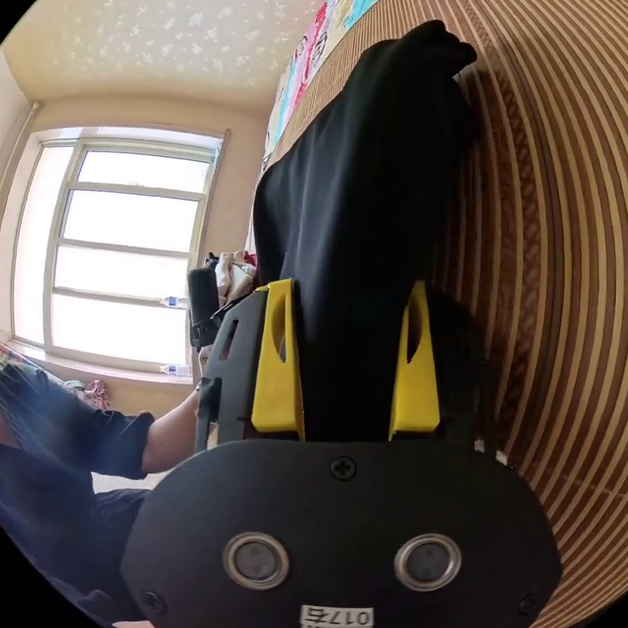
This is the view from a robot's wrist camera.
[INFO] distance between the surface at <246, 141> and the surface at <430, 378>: 1.97 m.
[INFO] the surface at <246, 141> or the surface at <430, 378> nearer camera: The surface at <430, 378>.
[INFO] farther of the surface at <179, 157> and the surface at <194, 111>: The surface at <179, 157>.
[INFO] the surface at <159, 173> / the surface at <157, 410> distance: 1.91 m.
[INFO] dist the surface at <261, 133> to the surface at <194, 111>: 0.59 m.
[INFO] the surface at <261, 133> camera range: 1.44 m.
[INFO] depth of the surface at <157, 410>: 1.63 m.
